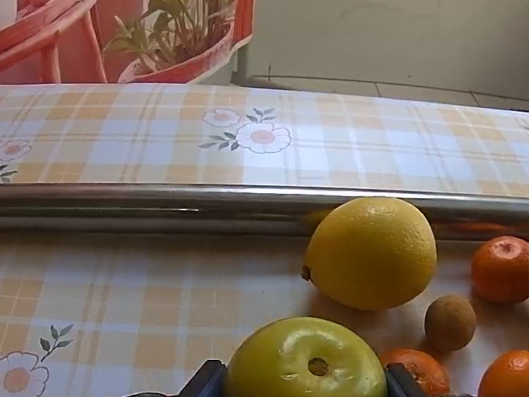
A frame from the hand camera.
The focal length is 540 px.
How wide do my fingers need to spread to hold the yellow fruit at (372, 255)?
Answer:
0.062m.
Which is farther from the spot the photo was taken from, the green apple or the yellow fruit at (372, 255)?
Answer:
The yellow fruit.
